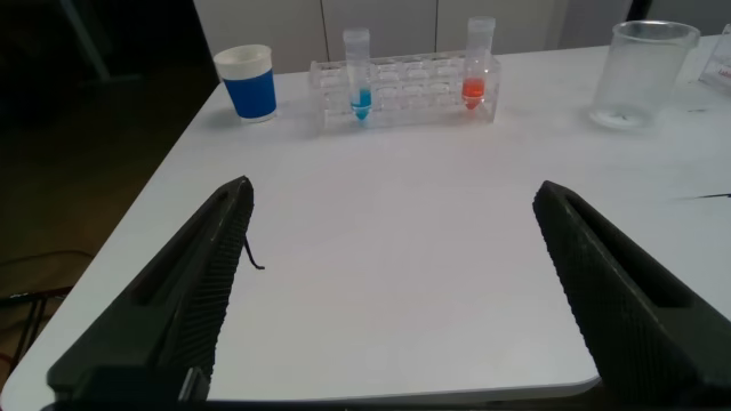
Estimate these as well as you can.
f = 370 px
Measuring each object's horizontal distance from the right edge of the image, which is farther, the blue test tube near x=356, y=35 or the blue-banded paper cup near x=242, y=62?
The blue-banded paper cup.
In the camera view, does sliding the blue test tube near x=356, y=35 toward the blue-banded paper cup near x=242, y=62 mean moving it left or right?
Left.
